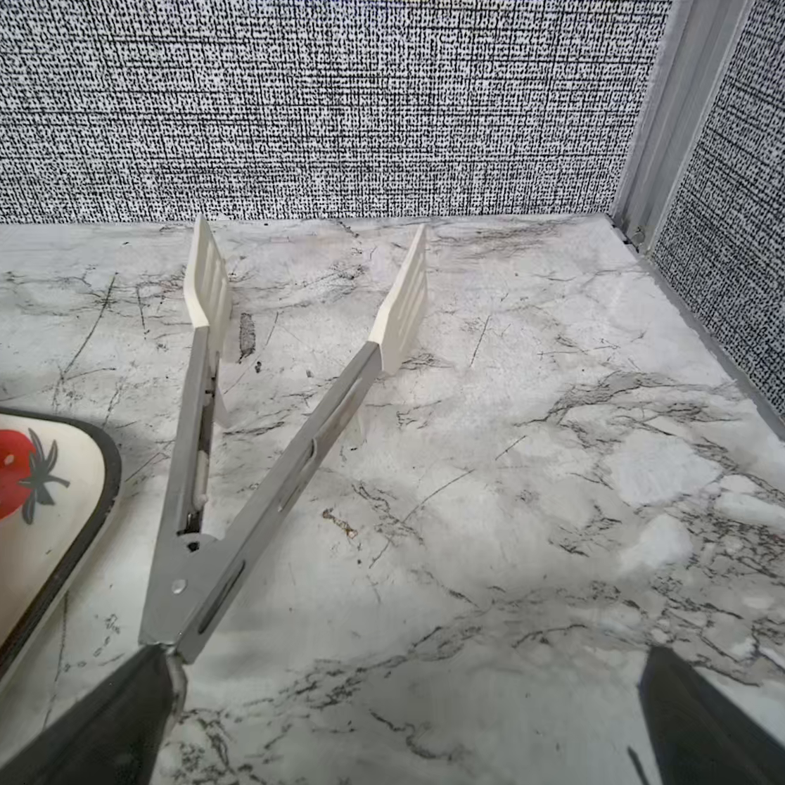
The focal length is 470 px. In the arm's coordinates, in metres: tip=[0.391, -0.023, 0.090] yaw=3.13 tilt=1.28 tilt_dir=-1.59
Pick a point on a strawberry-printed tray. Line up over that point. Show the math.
Strawberry-printed tray: pixel (29, 467)
Going straight down, the gripper lands at: (399, 774)
Error right in the picture ≈ -0.170 m
Error up in the picture ≈ 0.107 m
Picture right, in the arm's axes = (cos(yaw), sin(yaw)) = (cos(3.13), sin(3.13)) = (-1.000, 0.012)
Picture up, in the arm's axes = (-sin(yaw), cos(yaw)) = (-0.012, -1.000)
Move = error right × picture right + error up × picture up = -0.170 × (-1.000, 0.012) + 0.107 × (-0.012, -1.000) = (0.169, -0.109) m
Goal = tip + move = (0.391, -0.023) + (0.169, -0.109) = (0.560, -0.132) m
Distance to move = √(0.169² + (-0.109)²) = 0.201 m
Lined up before moving (within 0.02 m)? 0.201 ≥ 0.02, so no
